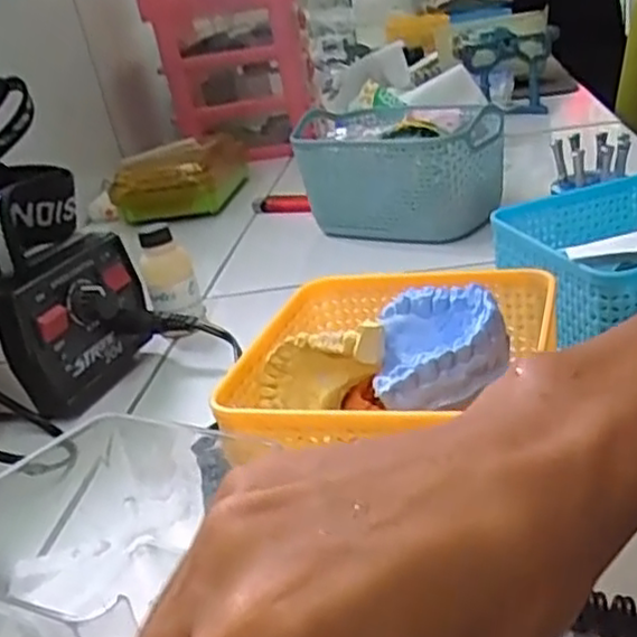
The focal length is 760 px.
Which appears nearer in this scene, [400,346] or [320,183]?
[400,346]

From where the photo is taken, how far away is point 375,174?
606 millimetres

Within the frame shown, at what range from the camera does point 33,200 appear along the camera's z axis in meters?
0.455

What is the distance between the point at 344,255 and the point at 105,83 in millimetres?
489

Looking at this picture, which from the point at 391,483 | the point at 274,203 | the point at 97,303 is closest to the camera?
the point at 391,483

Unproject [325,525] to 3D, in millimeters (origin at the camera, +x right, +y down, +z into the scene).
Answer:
(1, 44, 160)

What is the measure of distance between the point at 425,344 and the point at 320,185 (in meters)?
0.351

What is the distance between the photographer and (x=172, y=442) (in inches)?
12.16

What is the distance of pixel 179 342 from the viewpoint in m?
0.522

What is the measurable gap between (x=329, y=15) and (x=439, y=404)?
1.660 m

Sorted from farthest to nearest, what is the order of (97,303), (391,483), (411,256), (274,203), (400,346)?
(274,203) > (411,256) > (97,303) > (400,346) > (391,483)

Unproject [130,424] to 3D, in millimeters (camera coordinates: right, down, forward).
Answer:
(-76, 44, 318)

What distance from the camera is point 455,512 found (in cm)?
16.3

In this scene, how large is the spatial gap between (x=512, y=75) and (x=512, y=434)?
90.6cm

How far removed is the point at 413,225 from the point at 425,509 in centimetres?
46.7

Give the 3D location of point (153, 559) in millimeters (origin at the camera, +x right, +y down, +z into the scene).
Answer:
(-69, 102, 323)

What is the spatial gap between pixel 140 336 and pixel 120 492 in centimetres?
18.4

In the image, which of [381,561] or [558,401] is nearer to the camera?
[381,561]

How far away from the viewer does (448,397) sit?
28.9cm

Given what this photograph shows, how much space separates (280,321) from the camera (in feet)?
1.229

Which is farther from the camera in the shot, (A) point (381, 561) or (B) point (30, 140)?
(B) point (30, 140)

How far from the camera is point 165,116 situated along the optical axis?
1091 millimetres

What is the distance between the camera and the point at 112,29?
1019 mm
